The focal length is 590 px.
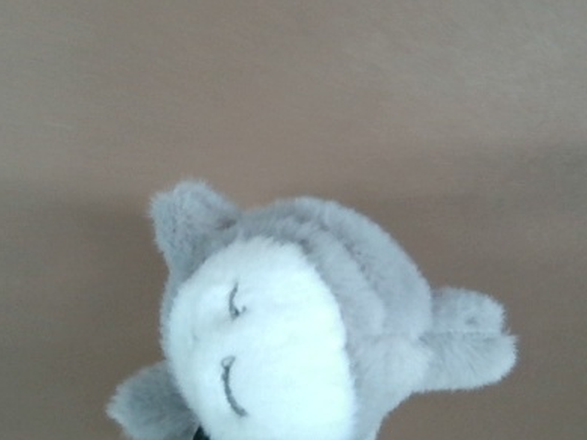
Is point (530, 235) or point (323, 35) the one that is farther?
point (530, 235)

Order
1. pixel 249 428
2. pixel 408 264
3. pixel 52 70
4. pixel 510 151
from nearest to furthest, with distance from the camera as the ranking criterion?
1. pixel 249 428
2. pixel 408 264
3. pixel 52 70
4. pixel 510 151

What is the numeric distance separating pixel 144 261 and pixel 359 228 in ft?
0.413

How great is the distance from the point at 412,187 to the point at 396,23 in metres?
0.069

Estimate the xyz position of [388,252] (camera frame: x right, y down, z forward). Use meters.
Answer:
(0.024, 0.008, 0.147)

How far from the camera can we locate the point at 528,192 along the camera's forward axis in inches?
10.07

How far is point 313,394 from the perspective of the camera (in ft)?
0.399

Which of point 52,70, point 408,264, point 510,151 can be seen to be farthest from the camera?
point 510,151

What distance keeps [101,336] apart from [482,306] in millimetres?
159

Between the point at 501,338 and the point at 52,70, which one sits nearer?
the point at 501,338

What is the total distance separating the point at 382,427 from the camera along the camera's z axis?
0.266 meters

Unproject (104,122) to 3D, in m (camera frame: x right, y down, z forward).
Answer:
(-0.075, -0.039, 0.235)

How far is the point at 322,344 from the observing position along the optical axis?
124mm

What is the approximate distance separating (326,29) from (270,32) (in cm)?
2.3

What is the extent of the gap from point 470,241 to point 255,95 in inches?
4.43

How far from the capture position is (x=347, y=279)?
133 mm

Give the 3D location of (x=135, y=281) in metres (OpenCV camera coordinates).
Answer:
(-0.066, 0.025, 0.245)

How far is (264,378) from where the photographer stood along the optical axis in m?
0.122

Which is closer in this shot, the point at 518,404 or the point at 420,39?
the point at 420,39

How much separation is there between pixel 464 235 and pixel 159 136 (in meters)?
0.137

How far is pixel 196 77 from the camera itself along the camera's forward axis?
23.5cm

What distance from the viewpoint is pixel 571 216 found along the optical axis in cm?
25.9

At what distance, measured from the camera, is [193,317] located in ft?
0.427
